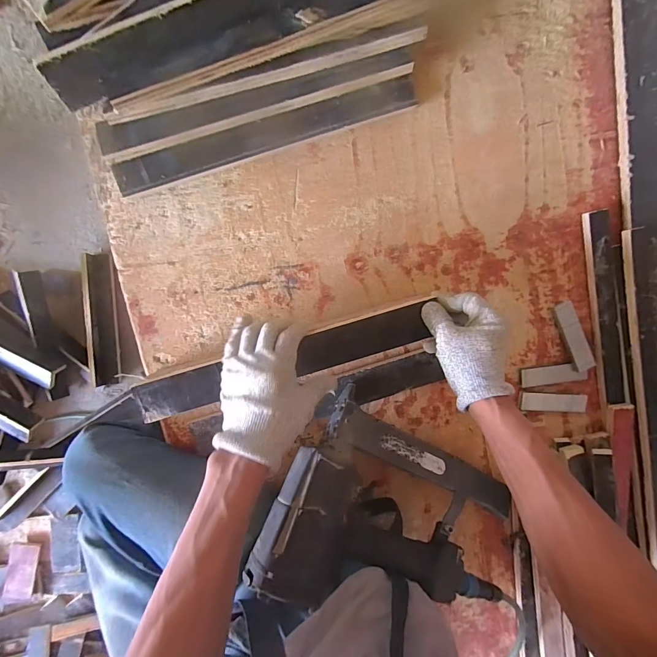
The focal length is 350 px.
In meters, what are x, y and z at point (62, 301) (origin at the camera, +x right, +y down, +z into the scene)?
(-0.793, -0.081, 1.054)

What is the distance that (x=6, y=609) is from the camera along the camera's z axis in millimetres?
1186

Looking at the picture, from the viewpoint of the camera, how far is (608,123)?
1.537 ft

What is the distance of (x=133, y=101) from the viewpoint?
1.166 ft

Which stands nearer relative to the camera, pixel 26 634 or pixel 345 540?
pixel 345 540

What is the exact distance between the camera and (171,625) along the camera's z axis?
27.8 centimetres

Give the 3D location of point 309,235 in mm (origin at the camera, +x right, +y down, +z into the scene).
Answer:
(-25, -122, 462)

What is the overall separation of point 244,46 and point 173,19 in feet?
0.24

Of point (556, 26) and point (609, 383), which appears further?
point (609, 383)

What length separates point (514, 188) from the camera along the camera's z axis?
18.59 inches

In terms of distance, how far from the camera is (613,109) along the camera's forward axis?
46.4cm

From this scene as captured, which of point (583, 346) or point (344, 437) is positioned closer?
point (344, 437)

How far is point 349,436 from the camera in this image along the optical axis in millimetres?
439

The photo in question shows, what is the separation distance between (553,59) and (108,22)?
0.51 meters

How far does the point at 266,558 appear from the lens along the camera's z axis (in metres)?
0.37

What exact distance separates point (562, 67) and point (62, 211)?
122.0 cm

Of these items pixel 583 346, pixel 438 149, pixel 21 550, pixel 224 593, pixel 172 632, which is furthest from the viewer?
pixel 21 550

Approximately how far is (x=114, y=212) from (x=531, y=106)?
54.9cm

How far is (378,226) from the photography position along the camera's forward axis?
0.47m

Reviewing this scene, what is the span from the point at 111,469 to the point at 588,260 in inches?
27.32

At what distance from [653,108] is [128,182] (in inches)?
26.18

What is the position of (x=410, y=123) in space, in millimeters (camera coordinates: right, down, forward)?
(103, -259, 447)

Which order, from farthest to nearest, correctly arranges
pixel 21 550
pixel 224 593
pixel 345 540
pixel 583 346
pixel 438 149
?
pixel 21 550
pixel 583 346
pixel 438 149
pixel 345 540
pixel 224 593
